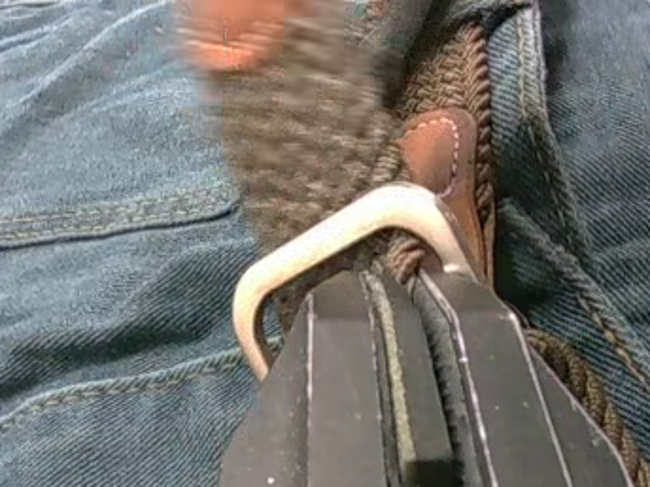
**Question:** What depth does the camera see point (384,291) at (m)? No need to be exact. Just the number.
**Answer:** 0.09

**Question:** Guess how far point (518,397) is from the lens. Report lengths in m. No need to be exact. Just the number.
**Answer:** 0.07

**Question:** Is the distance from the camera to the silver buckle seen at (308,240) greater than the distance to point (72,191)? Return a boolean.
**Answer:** false

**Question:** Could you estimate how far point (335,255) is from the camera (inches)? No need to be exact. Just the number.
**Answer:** 4

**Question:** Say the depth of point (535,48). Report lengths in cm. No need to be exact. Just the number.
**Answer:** 17

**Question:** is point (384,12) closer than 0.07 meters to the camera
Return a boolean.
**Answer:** false

